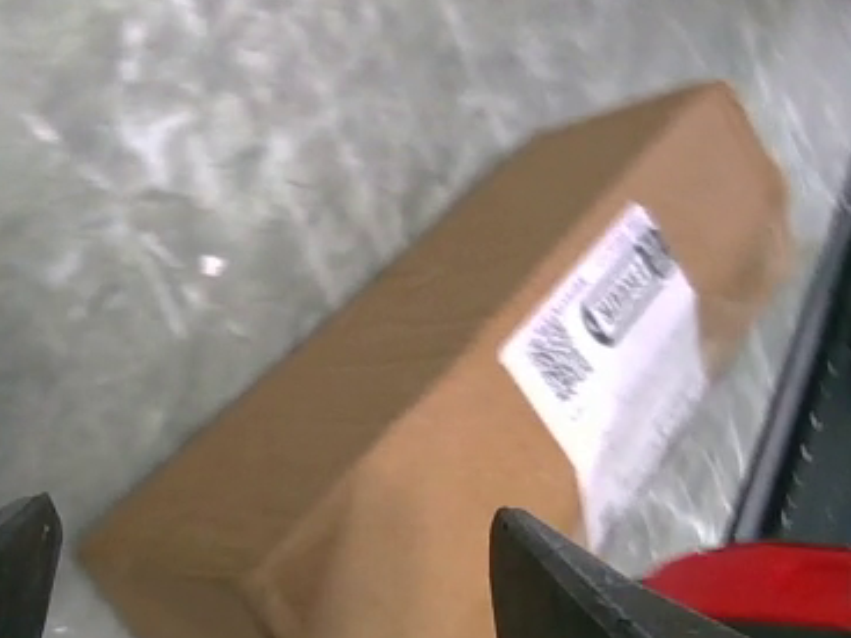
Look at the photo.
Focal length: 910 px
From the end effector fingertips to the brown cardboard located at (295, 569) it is 2.1 cm.
